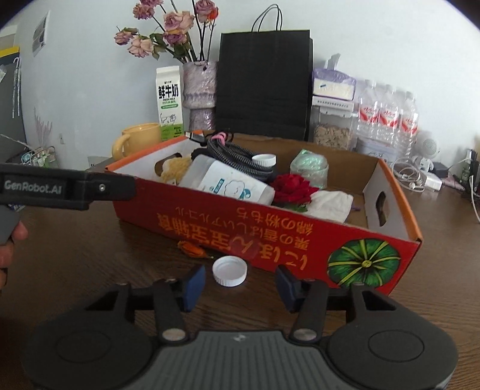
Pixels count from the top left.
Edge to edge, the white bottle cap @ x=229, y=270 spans 3.0 cm.
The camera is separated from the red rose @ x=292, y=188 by 24.4 cm.
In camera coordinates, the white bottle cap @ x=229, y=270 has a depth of 19.2 cm.
